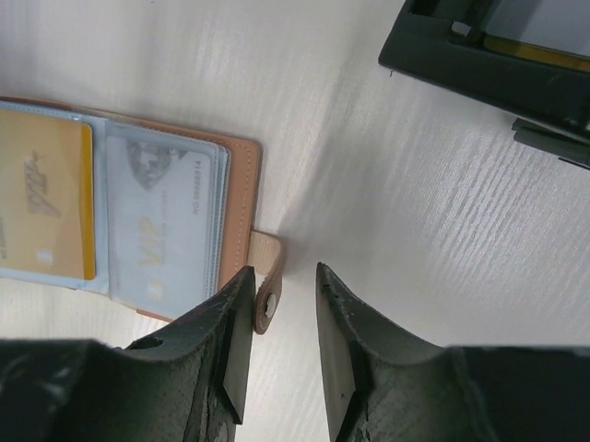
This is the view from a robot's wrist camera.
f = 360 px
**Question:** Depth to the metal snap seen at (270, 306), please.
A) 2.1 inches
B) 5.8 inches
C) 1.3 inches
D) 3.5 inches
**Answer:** B)

